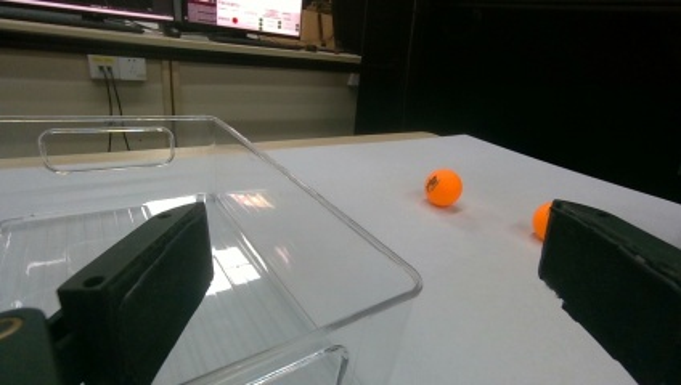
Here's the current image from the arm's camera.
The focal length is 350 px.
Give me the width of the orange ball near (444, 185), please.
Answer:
The real-world width of the orange ball near (444, 185) is close to 3.8 cm.
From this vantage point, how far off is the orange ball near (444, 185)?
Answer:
The distance from the camera to the orange ball near (444, 185) comes out to 36.2 cm.
